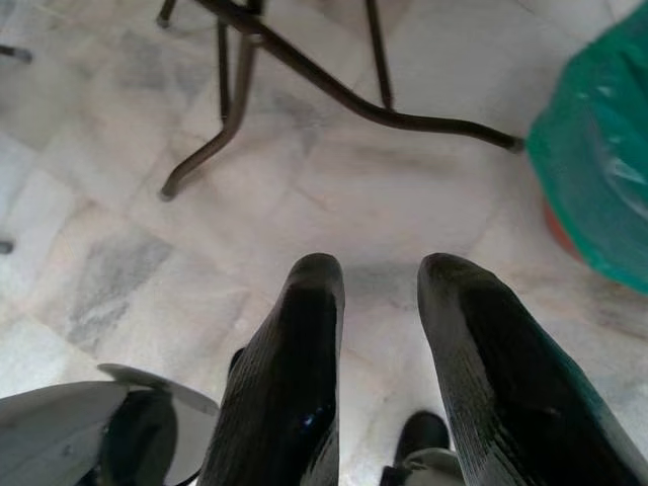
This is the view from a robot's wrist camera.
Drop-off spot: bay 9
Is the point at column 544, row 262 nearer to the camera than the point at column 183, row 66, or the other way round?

The point at column 544, row 262.

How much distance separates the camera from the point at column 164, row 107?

84.5 centimetres.

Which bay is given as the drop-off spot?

Bay 9

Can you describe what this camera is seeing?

The camera looks down at a pale, marbled tile floor, with two dark gripper fingers reaching in from the bottom. Dark metal legs of a piece of furniture stand near the top, and something covered in green plastic is at the right. A rounded silvery and black object is in the lower left corner.

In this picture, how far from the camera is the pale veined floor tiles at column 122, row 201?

80.9 centimetres.

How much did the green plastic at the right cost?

I can't tell its price from the photo.

